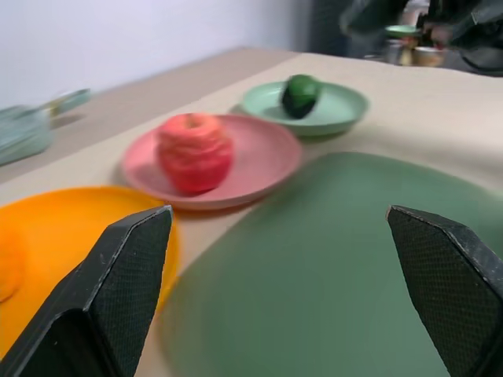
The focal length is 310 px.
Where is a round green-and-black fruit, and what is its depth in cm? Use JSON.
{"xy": [299, 94], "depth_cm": 43.9}
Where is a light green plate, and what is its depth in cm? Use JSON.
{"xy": [343, 110], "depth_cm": 48.4}
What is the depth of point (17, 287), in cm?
21.5
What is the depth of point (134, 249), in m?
0.072
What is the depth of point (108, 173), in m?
0.346
